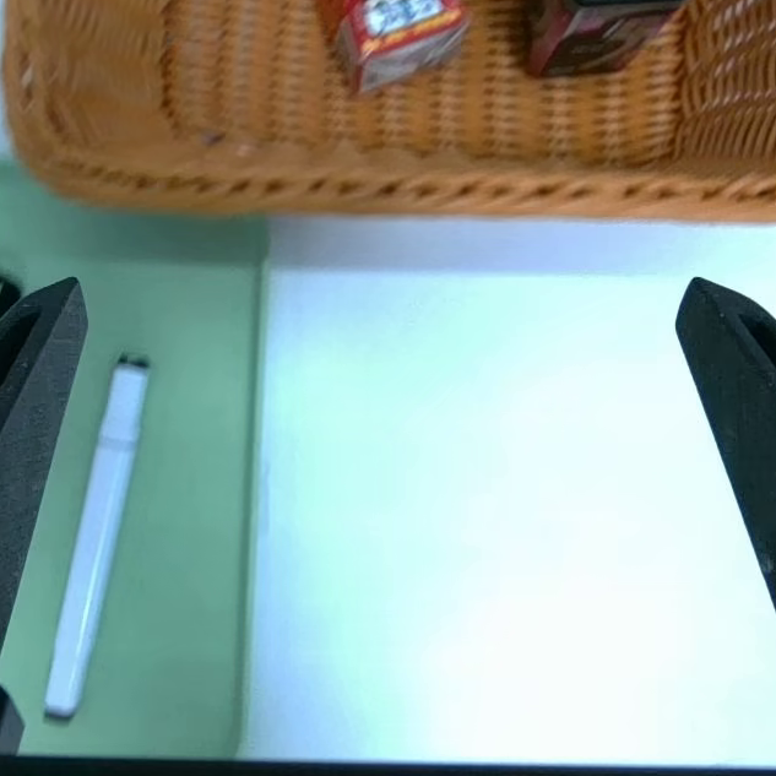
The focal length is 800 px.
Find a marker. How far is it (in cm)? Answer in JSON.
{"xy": [126, 391], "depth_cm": 33.0}
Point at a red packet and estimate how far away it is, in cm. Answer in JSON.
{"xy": [394, 14], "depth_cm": 30.1}
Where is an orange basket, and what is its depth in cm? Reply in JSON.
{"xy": [182, 109], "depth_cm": 34.2}
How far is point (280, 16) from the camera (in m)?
0.345
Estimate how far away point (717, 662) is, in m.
0.334
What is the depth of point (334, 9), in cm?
32.4
